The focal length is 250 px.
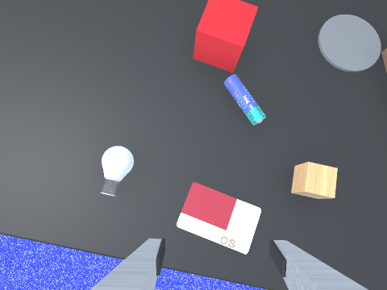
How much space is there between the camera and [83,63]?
32.0 cm

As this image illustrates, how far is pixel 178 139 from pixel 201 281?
929mm

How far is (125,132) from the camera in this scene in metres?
0.30

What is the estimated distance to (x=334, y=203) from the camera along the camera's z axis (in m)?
0.30

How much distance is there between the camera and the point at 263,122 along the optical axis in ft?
1.04

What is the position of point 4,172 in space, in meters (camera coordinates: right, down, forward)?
(-0.213, 0.031, 0.283)

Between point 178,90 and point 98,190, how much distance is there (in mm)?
153

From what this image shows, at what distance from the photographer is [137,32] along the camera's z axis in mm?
335

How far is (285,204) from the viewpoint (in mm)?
296

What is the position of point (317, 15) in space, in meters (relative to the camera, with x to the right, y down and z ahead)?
(0.171, -0.179, 0.360)

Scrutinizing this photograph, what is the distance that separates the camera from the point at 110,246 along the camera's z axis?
0.27 m

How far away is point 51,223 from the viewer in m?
0.27

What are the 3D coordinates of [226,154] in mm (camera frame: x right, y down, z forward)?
(39, 12, 305)

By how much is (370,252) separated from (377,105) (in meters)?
0.18

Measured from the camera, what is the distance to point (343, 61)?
1.118ft
